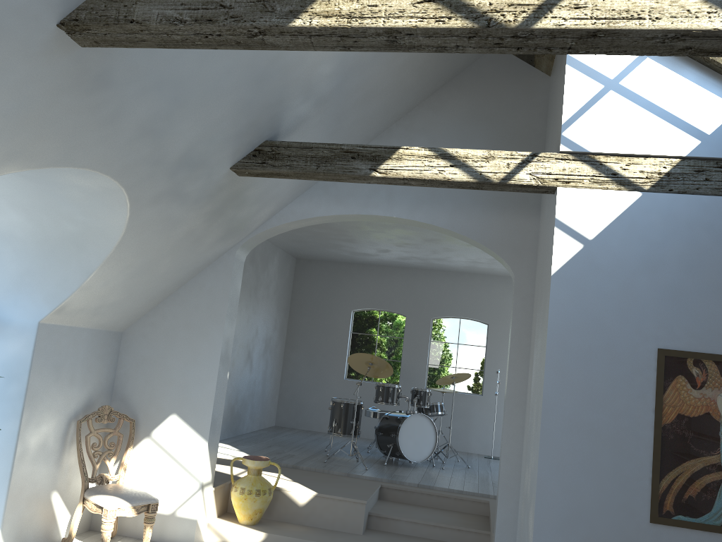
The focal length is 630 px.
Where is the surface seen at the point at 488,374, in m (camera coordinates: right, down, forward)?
(2.11, 1.70, 10.29)

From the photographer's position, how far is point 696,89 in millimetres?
4116

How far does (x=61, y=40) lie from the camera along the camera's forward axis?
2.82 metres

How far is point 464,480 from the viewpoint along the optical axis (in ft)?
24.8

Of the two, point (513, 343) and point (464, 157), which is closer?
point (464, 157)

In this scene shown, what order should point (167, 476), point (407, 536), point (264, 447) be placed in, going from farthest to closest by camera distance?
point (264, 447) > point (407, 536) > point (167, 476)

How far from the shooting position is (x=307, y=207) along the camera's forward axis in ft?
19.1

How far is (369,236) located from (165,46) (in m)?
5.76

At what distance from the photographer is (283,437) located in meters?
9.51

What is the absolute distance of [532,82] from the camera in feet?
18.5

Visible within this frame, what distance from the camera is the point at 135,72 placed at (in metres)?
3.26

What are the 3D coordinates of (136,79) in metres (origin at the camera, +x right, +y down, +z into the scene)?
(-1.19, -1.01, 3.30)

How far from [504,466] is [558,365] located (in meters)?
1.54

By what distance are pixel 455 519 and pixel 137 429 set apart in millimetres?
3252

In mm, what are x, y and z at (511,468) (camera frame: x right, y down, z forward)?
(1240, 1629, 5151)

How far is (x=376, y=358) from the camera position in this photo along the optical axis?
801cm

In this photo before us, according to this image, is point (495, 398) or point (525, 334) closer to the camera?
point (525, 334)

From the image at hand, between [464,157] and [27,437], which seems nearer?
[464,157]

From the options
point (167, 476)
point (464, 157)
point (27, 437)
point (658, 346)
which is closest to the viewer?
point (658, 346)

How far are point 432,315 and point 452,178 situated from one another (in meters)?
6.45

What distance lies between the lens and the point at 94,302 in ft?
16.8

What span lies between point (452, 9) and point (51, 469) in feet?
15.6

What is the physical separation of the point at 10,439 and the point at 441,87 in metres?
4.62
